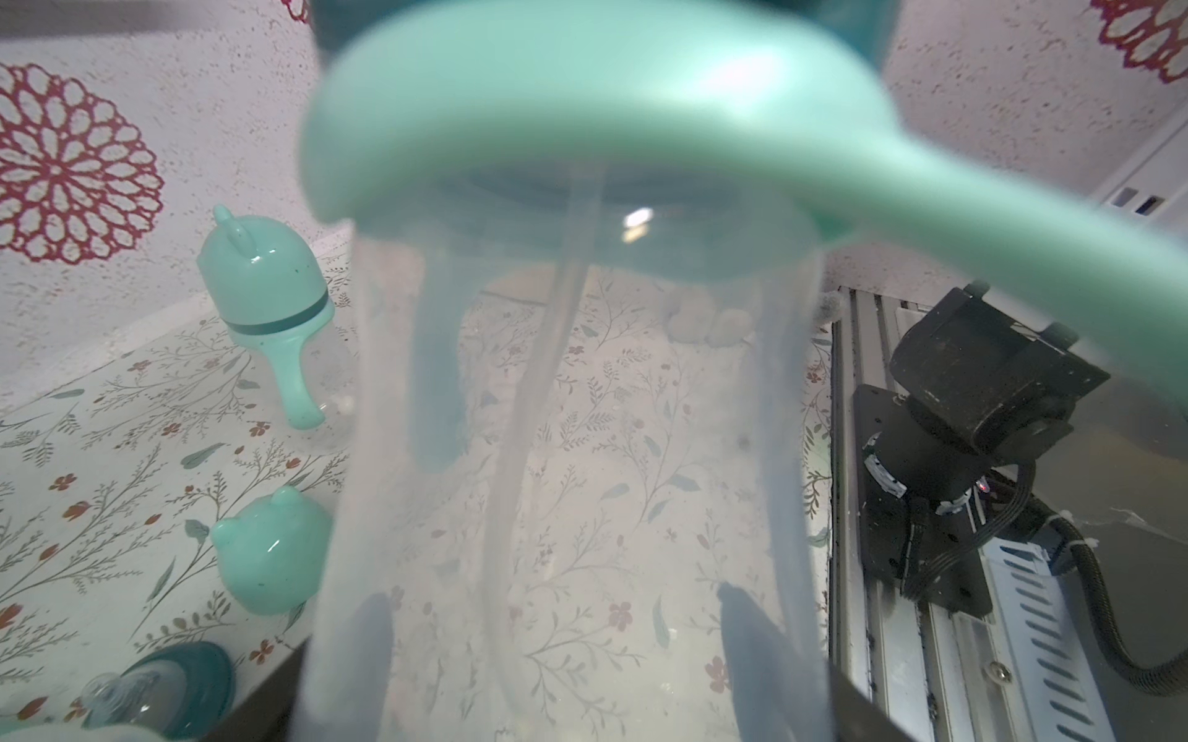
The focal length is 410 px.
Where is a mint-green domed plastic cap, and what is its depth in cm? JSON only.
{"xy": [257, 264], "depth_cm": 25.3}
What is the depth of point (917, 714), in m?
0.23
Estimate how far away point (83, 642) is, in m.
0.26
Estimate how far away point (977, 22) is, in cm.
39.4
